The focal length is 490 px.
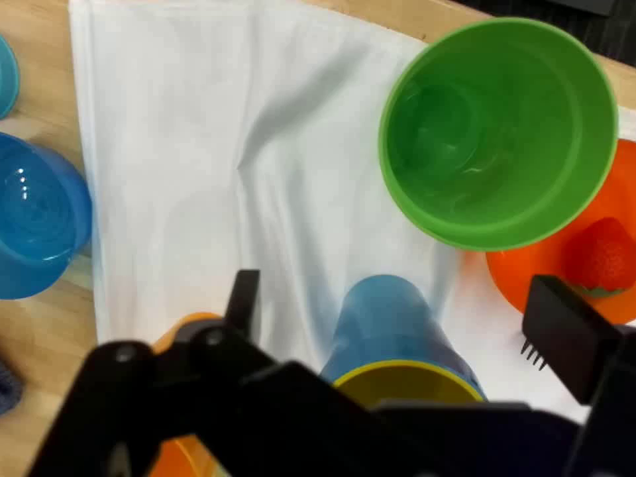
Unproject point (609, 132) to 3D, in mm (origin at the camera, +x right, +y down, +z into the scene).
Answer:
(112, -41, 190)

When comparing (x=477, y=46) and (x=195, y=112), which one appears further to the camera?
(x=195, y=112)

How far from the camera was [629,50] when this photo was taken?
1144 millimetres

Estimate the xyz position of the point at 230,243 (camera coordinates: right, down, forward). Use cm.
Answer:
(-6.5, 0.4, 35.9)

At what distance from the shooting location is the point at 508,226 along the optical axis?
21.4cm

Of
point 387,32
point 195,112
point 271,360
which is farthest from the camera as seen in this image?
point 195,112

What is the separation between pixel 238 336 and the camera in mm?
114

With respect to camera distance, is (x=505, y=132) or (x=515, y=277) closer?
(x=505, y=132)

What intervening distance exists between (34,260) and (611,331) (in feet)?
1.261

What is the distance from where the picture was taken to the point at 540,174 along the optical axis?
0.767 ft

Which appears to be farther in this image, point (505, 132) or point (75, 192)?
point (75, 192)

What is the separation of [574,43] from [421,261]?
19.3 centimetres

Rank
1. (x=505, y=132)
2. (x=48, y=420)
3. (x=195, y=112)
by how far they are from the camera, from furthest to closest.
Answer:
(x=48, y=420) > (x=195, y=112) > (x=505, y=132)

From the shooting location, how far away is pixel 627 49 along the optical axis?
3.751ft

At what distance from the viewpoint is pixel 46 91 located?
34.8 centimetres

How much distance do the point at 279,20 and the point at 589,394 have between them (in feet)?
0.916

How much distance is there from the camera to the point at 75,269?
0.378 meters

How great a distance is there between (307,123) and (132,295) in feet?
0.617

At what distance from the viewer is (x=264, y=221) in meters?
0.350

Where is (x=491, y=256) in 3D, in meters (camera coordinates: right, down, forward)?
(0.112, 0.011, 0.317)

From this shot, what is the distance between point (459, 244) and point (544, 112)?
8.6 centimetres

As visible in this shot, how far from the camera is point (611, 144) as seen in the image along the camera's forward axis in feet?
0.619

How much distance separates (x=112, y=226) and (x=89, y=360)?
283 mm
